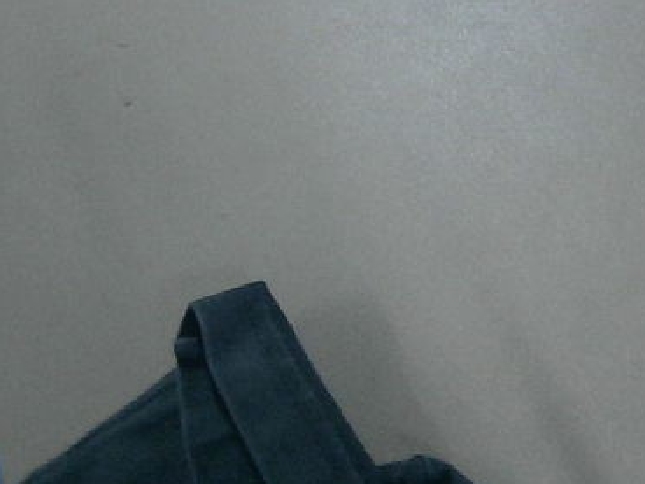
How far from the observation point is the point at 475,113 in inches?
9.94

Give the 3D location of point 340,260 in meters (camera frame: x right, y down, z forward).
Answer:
(0.006, 0.006, 0.246)

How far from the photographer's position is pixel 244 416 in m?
0.225

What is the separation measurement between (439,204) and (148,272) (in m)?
0.091

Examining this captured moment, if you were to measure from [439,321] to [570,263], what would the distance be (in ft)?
0.141

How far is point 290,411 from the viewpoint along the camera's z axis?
0.224m

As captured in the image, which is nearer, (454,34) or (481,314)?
(481,314)

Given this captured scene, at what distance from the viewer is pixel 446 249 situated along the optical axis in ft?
0.797

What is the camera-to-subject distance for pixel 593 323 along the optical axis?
0.232 m

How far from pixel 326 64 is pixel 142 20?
0.211ft

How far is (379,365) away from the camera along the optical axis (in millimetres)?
237

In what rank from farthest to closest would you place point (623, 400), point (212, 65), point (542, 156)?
point (212, 65)
point (542, 156)
point (623, 400)

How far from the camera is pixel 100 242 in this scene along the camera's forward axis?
0.842ft

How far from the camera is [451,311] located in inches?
9.38

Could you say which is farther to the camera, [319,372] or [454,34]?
[454,34]

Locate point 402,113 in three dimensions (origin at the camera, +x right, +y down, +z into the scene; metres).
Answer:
(0.025, -0.041, 0.255)

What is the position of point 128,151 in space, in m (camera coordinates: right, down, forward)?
(-0.061, -0.029, 0.263)

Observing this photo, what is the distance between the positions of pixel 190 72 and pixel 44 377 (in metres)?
0.104

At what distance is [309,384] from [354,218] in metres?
0.053

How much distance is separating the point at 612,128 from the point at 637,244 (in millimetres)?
38

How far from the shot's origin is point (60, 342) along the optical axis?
251 mm

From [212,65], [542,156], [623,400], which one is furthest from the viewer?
[212,65]

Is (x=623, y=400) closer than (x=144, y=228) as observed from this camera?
Yes
